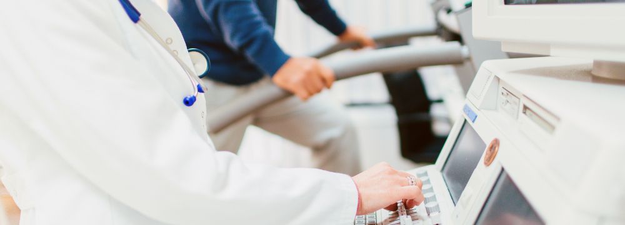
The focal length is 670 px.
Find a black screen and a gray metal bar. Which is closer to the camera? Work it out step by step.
Black screen: at (462, 160), depth ~ 112.1 cm
Gray metal bar: at (342, 72), depth ~ 164.5 cm
Comparison: 112.1 < 164.5
Closer to the camera: black screen
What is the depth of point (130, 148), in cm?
95.7
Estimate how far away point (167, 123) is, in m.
1.00
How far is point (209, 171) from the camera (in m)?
1.00
